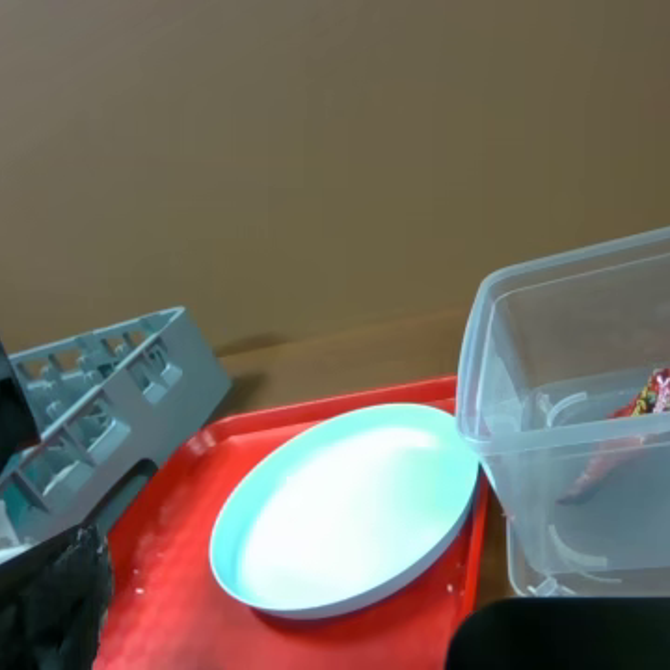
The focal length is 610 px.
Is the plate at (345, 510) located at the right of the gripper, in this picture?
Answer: no
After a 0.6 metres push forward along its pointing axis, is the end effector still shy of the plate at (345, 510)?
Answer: no
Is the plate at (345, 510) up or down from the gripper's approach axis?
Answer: down
